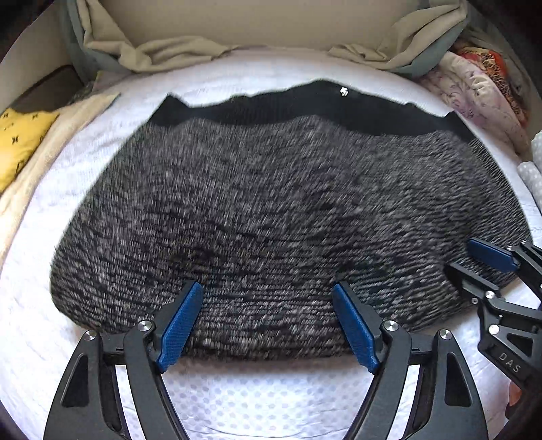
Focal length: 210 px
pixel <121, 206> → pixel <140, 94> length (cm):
43.8
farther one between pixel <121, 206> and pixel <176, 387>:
pixel <121, 206>
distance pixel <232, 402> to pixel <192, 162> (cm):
18.3
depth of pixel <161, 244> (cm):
12.7
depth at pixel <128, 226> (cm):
12.9
